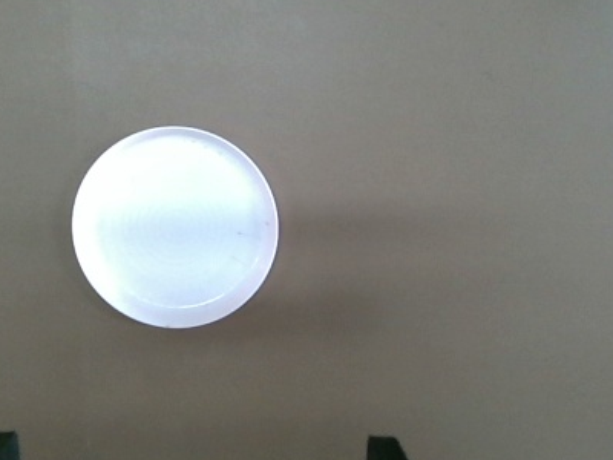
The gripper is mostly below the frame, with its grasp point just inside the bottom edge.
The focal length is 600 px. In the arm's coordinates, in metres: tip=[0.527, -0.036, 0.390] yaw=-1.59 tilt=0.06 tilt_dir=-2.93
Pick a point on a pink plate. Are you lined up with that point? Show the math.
Pink plate: at (175, 227)
Going straight down, the gripper lands at: (215, 224)
Gap right in the picture ≈ -0.037 m
Gap up in the picture ≈ -0.003 m
Picture right, in the arm's axes = (cos(yaw), sin(yaw)) = (cos(-1.59), sin(-1.59)) = (-0.019, -1.000)
Picture up, in the arm's axes = (-sin(yaw), cos(yaw)) = (1.000, -0.019)
Move = gap right × picture right + gap up × picture up = -0.037 × (-0.019, -1.000) + (-0.003) × (1.000, -0.019) = (-0.002, 0.037) m
Goal = tip + move = (0.527, -0.036) + (-0.002, 0.037) = (0.525, 0.001) m
Length of the move = √((-0.002)² + 0.037²) = 0.037 m
Lined up (within 0.02 m)? 0.037 ≥ 0.02, so no
